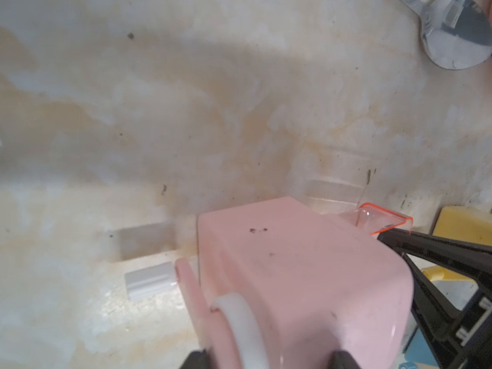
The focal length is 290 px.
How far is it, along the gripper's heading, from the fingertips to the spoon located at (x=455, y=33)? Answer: 5.1 inches
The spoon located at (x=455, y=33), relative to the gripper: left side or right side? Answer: Right
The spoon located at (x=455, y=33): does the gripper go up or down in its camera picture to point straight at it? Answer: Up
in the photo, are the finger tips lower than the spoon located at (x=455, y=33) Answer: Yes
